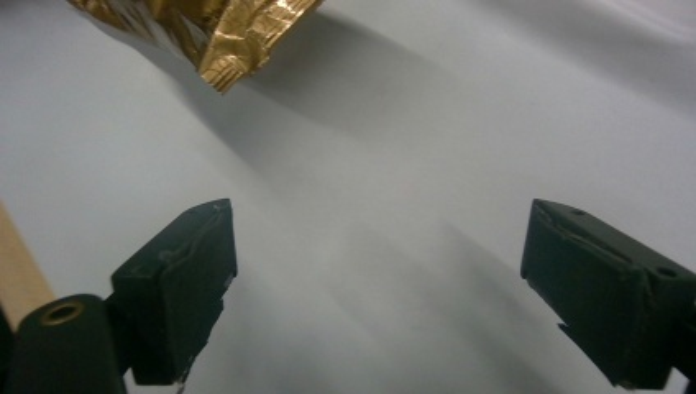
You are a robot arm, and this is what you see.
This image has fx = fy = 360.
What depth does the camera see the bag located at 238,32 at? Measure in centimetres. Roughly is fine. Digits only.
13
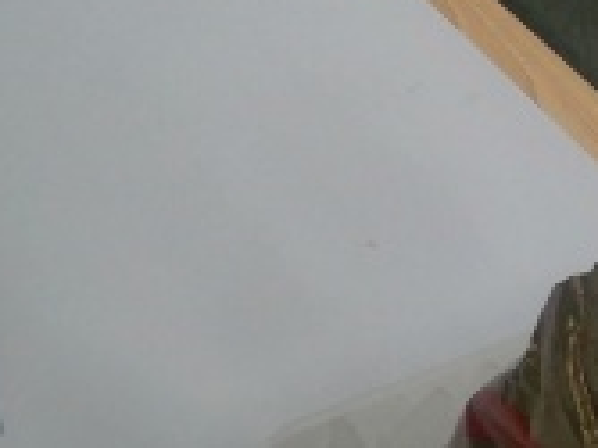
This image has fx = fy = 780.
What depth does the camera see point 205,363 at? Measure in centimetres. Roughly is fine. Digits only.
29
